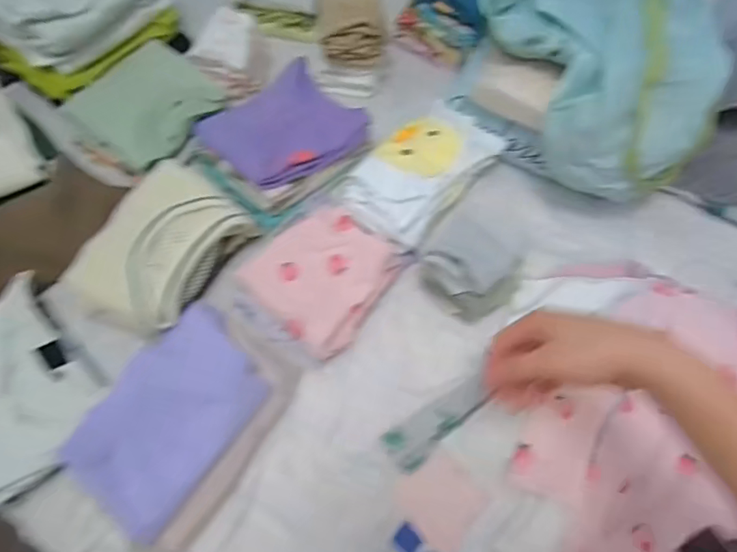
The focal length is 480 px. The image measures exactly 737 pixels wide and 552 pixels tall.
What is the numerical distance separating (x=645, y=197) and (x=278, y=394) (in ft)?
1.982

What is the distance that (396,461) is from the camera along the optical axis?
54.6cm

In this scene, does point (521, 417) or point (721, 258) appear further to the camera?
point (721, 258)

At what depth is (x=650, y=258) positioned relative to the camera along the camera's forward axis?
697 mm

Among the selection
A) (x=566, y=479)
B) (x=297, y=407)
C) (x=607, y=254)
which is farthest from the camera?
(x=607, y=254)

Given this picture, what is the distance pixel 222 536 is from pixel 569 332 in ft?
1.391

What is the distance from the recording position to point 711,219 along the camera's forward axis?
28.31 inches

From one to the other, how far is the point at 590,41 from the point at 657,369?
1.430ft

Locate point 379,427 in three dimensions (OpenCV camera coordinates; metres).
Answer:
(0.013, 0.179, 0.562)

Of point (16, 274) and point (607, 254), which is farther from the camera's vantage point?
point (607, 254)

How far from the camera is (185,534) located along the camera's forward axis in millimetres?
508

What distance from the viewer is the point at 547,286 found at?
64.2 cm

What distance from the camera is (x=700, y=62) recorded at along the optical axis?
0.558 meters

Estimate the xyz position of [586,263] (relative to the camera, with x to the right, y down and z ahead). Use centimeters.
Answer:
(32.0, -1.8, 70.2)

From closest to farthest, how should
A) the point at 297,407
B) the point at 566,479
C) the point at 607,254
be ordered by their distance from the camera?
the point at 566,479 → the point at 297,407 → the point at 607,254

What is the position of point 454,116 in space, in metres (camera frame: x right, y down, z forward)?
(0.128, -0.237, 0.713)

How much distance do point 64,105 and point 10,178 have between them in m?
0.125

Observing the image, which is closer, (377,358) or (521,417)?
(521,417)

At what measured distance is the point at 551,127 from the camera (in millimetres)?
594

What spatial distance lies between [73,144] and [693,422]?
0.812 metres

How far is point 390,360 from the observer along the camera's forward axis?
60.3cm

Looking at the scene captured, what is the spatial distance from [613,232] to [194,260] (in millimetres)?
590

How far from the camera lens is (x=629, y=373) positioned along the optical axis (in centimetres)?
32.3
